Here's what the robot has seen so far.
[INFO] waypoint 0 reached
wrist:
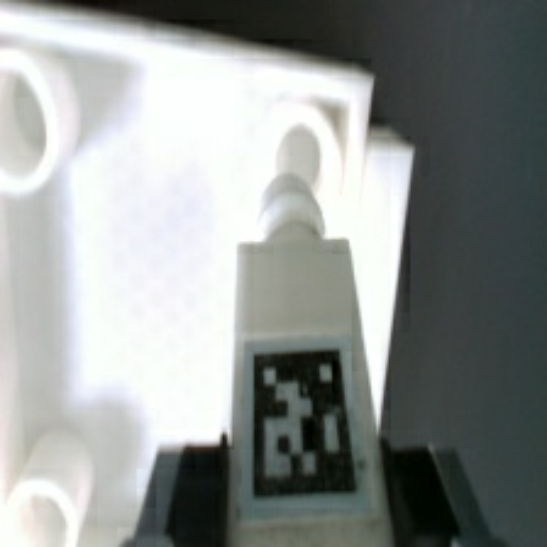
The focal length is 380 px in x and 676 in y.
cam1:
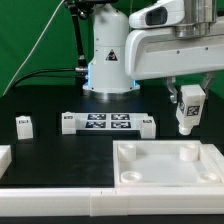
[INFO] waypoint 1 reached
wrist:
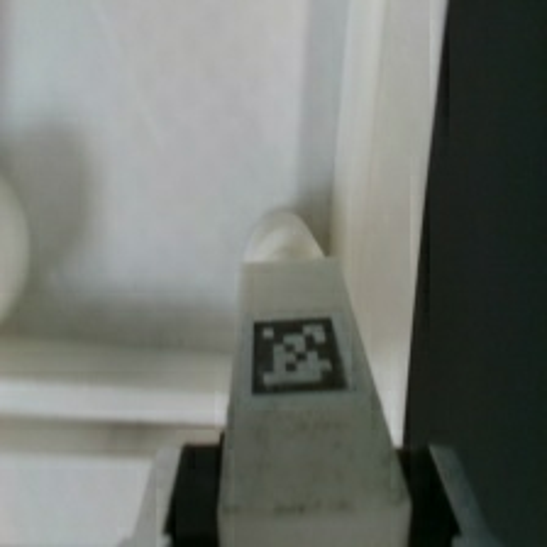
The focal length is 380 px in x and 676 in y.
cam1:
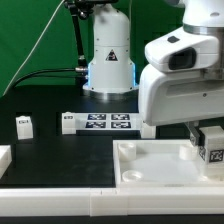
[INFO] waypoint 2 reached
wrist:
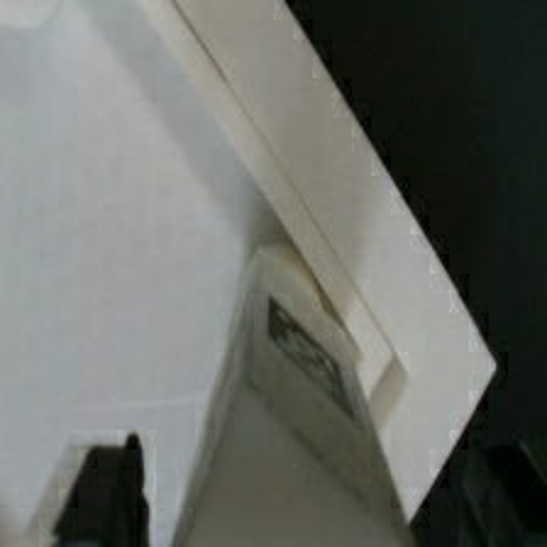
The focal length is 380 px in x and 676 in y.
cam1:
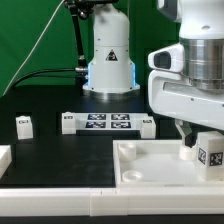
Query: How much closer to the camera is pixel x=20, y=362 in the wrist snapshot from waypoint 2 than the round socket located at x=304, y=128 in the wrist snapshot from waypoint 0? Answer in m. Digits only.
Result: 0.032
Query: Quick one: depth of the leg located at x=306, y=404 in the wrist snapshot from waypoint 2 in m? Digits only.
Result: 0.065
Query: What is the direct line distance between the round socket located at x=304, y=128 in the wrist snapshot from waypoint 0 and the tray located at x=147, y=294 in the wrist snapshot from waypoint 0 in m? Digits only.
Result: 0.090
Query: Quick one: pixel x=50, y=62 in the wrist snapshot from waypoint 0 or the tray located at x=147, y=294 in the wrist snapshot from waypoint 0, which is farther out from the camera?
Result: tray located at x=147, y=294 in the wrist snapshot from waypoint 0
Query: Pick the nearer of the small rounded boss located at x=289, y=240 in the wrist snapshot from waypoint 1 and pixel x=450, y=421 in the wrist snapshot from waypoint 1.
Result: small rounded boss located at x=289, y=240 in the wrist snapshot from waypoint 1
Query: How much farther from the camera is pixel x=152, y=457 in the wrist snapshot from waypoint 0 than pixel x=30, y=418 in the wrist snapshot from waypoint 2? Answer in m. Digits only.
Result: 0.066
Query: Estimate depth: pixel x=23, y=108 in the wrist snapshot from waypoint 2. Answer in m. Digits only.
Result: 0.133
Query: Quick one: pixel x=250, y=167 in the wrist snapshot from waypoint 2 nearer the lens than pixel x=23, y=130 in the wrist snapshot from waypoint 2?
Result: yes
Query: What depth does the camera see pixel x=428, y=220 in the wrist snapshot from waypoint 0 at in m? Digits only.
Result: 0.201
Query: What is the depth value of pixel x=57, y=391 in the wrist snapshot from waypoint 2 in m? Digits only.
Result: 0.145
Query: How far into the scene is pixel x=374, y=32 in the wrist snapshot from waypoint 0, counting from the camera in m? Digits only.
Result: 0.179
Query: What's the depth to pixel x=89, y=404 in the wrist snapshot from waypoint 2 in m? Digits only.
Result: 0.146
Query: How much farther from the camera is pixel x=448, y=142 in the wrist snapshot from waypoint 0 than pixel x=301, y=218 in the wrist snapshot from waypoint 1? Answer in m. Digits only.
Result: 0.039
